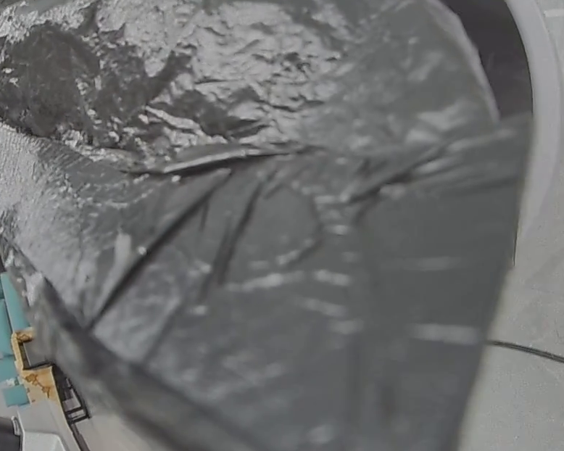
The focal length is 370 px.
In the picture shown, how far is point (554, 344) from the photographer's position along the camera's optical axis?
33.1 centimetres

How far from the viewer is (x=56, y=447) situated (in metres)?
0.387

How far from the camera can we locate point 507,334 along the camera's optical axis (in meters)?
0.369

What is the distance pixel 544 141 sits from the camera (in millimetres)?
118

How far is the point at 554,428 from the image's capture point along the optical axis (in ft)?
1.125

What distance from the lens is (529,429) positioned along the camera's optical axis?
1.199 feet

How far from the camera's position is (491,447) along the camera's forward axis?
15.97 inches

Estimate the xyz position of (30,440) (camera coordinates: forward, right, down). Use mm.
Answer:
(395, -310, 280)

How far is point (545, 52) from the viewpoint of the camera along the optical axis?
0.106 m

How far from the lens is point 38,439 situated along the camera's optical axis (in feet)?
1.298
